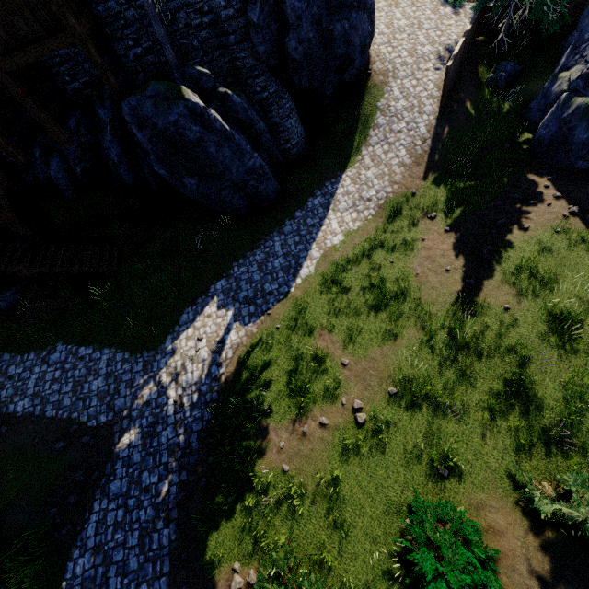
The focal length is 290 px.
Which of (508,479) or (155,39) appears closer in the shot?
(508,479)

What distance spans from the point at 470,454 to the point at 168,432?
9.40 metres

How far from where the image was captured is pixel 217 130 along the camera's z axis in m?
11.4

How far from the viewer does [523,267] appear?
10016 mm

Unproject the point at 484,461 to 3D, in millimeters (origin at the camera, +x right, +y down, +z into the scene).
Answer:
(5024, 4416, 7785)

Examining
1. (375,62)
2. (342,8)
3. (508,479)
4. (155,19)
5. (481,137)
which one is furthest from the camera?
(375,62)

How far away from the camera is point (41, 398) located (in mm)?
11492

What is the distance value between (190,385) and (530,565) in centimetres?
1050

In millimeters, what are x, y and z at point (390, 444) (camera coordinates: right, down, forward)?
(2771, 4308, 8484)

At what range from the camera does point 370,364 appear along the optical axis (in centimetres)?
979

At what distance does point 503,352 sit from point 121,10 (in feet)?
60.5

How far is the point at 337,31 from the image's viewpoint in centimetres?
1238

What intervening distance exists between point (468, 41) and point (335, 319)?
607 inches

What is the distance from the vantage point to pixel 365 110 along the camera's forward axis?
1524 cm

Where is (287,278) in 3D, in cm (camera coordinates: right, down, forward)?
(-29, -68, 1246)

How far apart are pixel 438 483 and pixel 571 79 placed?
1600 centimetres

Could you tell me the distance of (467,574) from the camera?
21.2 feet

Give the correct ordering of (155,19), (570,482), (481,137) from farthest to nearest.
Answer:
(481,137) > (155,19) > (570,482)

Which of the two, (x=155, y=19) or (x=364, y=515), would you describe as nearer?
(x=364, y=515)

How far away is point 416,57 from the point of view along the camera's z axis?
15.4 m

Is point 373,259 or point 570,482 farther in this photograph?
point 373,259

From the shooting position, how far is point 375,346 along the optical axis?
10070 mm

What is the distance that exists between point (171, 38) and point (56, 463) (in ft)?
56.2
